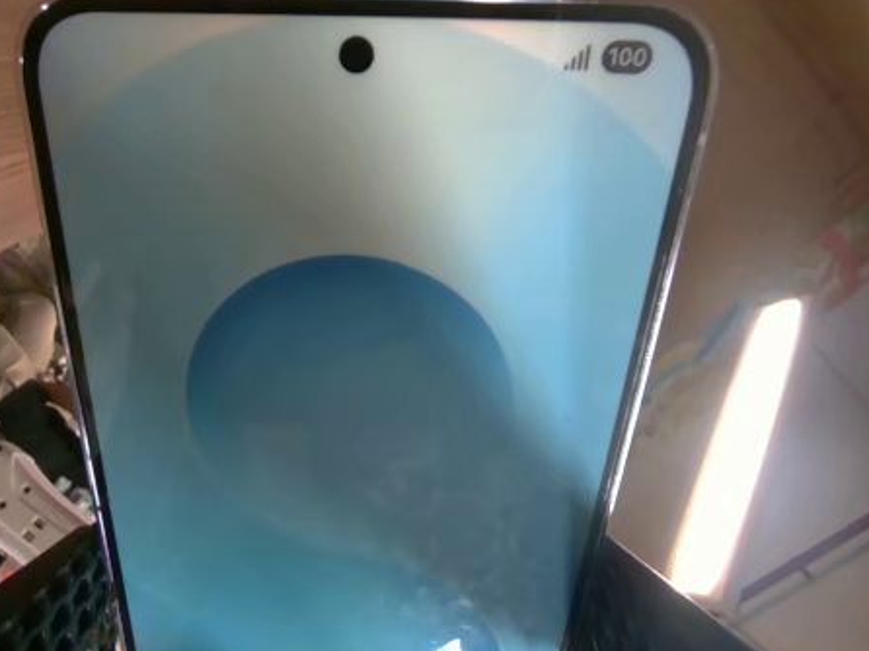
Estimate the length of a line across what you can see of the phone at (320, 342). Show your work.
Actual span ≈ 7.3 cm
Opposite edges: (67, 342), (651, 342)
Span in the image = 651 - 67 = 584 px
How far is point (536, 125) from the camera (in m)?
0.068
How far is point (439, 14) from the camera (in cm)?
6.4
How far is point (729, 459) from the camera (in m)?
2.017
